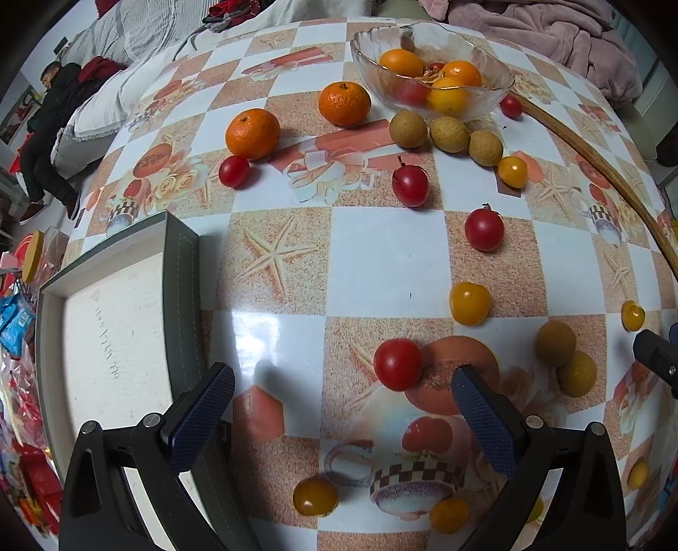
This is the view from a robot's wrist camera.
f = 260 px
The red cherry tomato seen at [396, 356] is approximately 2.1 cm in width.
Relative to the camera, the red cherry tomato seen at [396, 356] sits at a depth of 10.6 cm.
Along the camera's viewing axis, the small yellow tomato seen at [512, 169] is 12.9 cm out.
